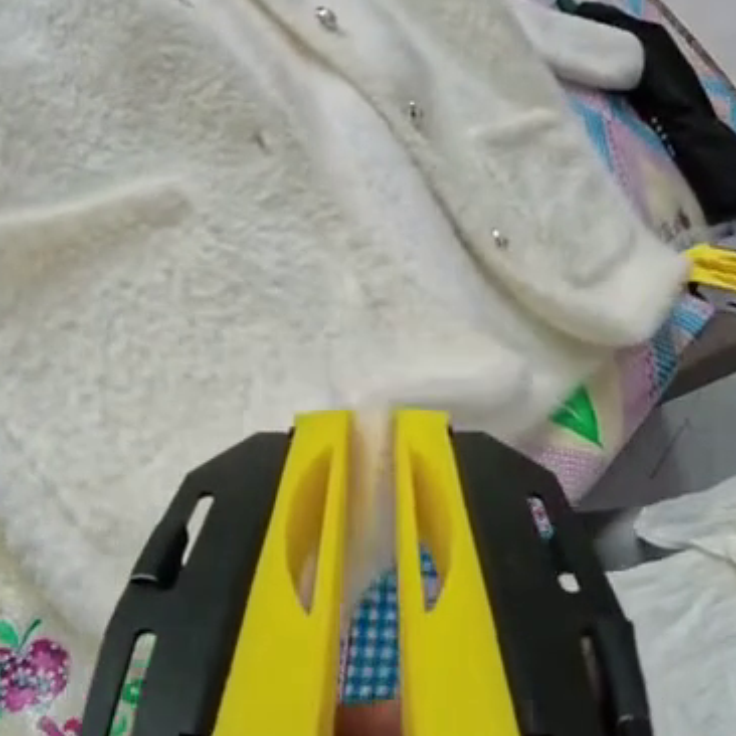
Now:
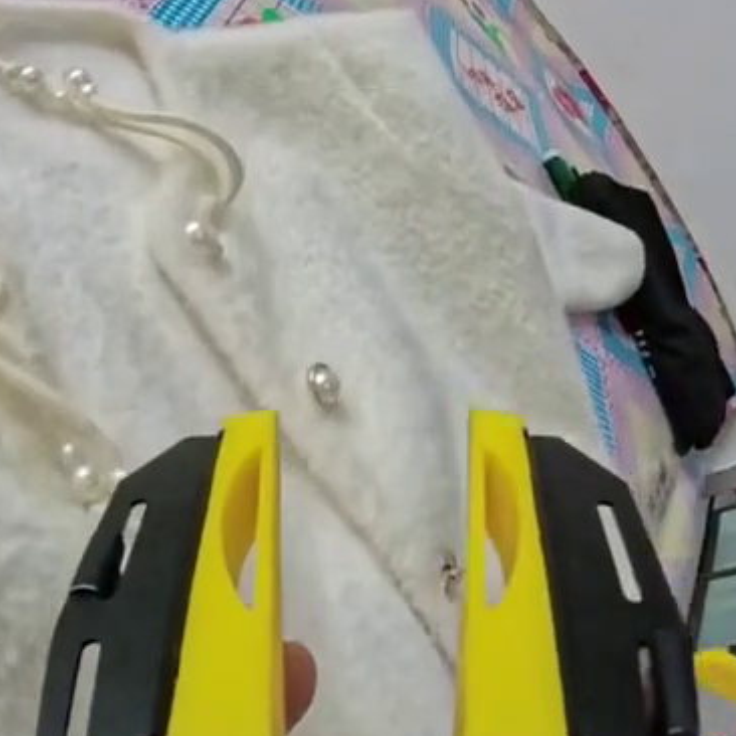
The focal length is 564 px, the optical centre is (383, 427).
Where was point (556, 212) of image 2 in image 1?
[556, 18]
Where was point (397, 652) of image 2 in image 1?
[366, 130]
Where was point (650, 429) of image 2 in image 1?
[665, 183]
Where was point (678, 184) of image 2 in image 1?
[715, 43]
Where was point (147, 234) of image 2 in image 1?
out of view
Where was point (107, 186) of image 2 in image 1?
out of view
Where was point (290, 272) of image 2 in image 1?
out of view
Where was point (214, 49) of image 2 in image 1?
out of view
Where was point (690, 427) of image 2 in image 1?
[714, 194]
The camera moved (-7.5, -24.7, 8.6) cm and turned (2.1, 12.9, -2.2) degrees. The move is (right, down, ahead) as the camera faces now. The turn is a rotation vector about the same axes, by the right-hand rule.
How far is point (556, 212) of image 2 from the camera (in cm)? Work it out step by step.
Same point in image 1: (556, 18)
Lens distortion: too large to triangulate
Depth ≈ 50.1 cm
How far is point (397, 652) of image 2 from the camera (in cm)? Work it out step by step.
Same point in image 1: (366, 130)
Lens distortion: too large to triangulate
Depth ≈ 20.8 cm
